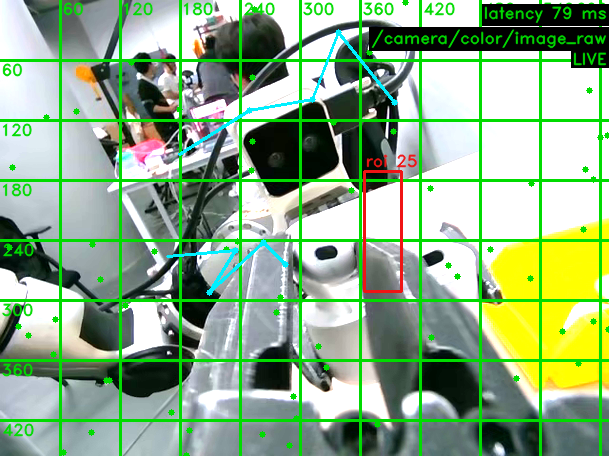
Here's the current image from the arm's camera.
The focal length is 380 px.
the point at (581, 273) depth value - 337 millimeters.
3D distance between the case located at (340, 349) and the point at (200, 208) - 165 millimeters.
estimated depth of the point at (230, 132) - 171 millimeters.
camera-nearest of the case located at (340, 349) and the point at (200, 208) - The case located at (340, 349).
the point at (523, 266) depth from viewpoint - 332 millimeters.
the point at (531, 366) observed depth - 274 millimeters.
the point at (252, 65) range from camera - 1011 millimeters.
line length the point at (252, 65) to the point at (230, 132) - 934 millimeters.
